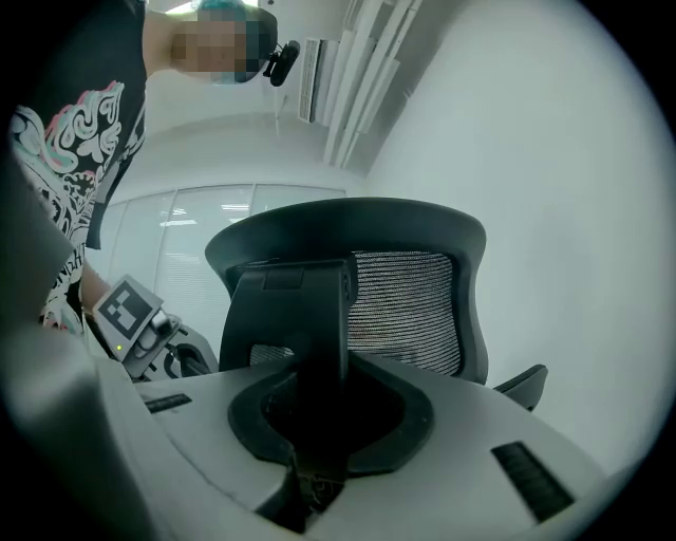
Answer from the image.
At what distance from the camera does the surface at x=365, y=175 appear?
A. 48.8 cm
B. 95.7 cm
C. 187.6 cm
C. 187.6 cm
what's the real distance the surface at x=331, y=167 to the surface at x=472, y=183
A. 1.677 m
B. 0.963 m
A. 1.677 m
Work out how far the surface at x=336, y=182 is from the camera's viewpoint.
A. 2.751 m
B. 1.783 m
B. 1.783 m
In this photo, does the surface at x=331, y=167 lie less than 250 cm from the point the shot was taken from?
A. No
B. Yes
B. Yes
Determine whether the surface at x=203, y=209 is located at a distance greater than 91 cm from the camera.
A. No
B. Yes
B. Yes
